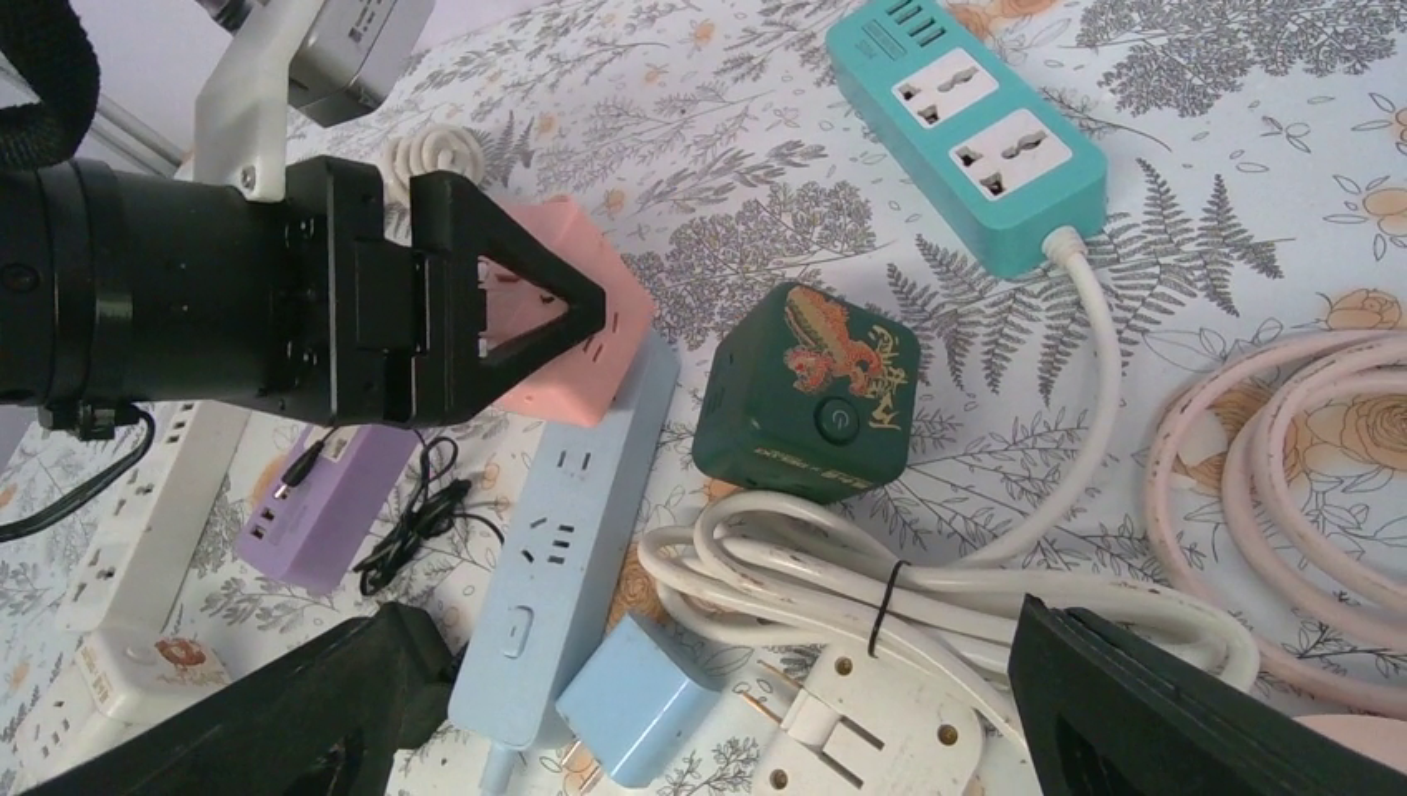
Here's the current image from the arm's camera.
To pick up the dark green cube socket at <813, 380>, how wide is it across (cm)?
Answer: 7.0 cm
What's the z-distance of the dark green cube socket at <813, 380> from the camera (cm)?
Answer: 22.0 cm
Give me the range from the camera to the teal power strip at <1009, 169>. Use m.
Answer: 0.267 m
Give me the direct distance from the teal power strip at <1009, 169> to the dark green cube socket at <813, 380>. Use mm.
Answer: 124 mm
